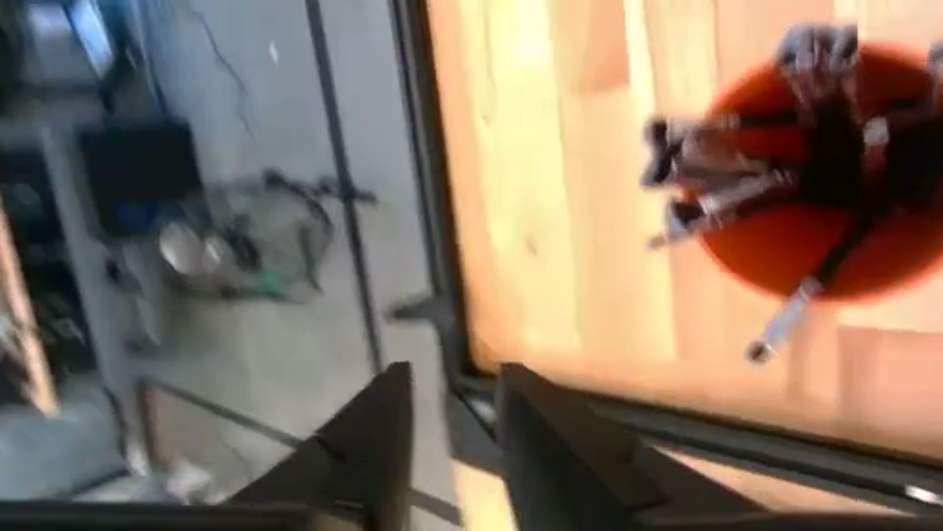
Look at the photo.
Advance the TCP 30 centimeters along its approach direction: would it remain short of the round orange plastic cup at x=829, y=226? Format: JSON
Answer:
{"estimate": false}
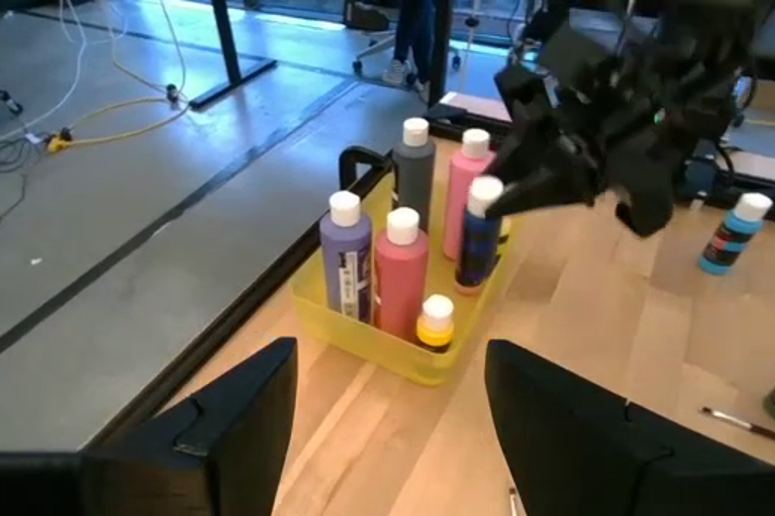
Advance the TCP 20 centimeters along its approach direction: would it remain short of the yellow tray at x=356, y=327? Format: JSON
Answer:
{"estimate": true}
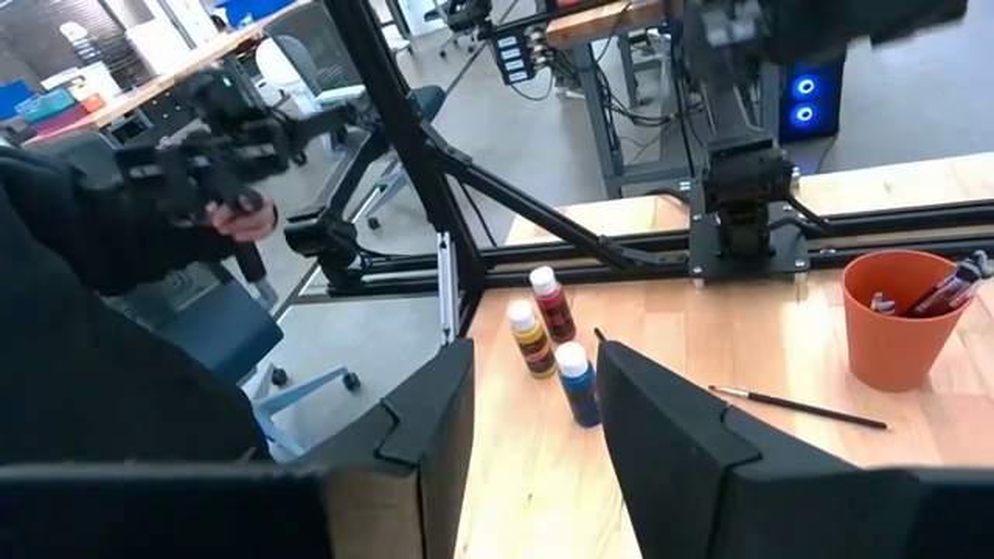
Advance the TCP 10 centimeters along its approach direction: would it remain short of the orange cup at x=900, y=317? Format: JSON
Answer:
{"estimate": true}
